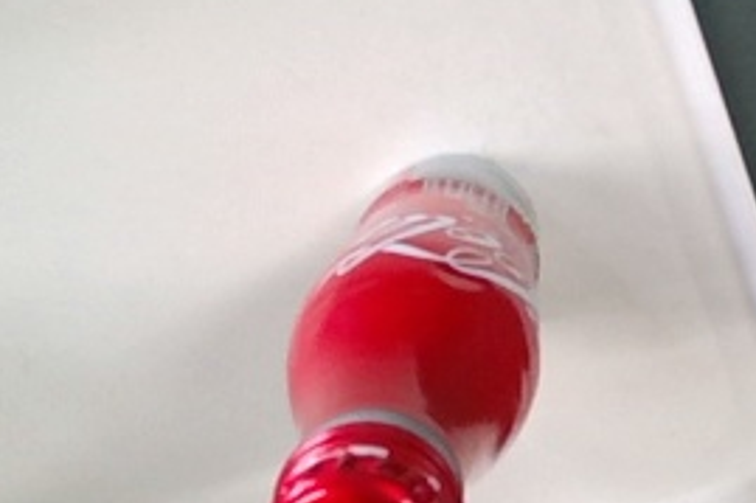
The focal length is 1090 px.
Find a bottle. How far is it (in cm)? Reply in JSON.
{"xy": [411, 366], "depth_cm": 19.7}
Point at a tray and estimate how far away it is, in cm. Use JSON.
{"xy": [1, 141], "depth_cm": 32.1}
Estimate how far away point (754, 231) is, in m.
0.324
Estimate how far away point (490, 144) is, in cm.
31.9
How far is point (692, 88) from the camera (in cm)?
31.5
